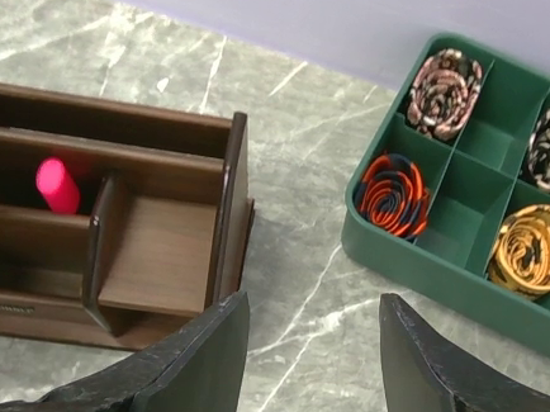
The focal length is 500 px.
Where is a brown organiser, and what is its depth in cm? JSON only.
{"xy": [112, 275], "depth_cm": 32.1}
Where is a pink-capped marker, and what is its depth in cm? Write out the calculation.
Pixel: (56, 184)
Edge pixels: (42, 163), (73, 214)
Span in pixels = √((73 − 42)² + (214 − 163)²) = 60 px
Physical span ≈ 3.7 cm
Distance = focal length × physical span / span in pixels = 500 × 3.7 / 60 = 30.8 cm
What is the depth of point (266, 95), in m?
0.52
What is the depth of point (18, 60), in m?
0.49
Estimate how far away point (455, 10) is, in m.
0.45
